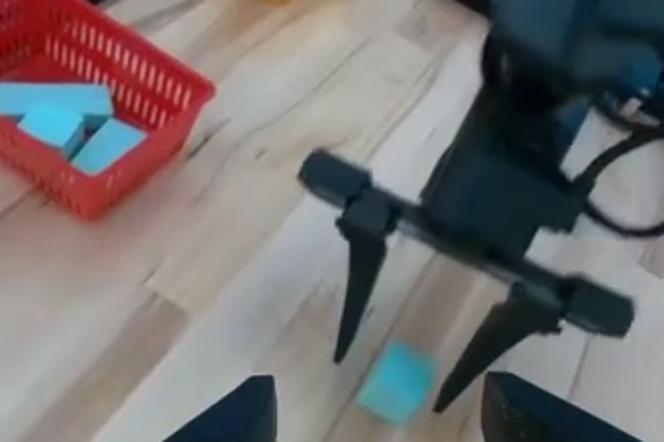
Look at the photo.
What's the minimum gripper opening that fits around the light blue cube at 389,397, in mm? I'd say 33 mm.
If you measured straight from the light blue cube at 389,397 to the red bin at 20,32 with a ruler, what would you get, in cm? I'd say 33.8 cm.
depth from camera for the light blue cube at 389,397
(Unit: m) About 0.351 m.
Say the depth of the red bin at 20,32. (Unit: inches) Close to 16.5 in.
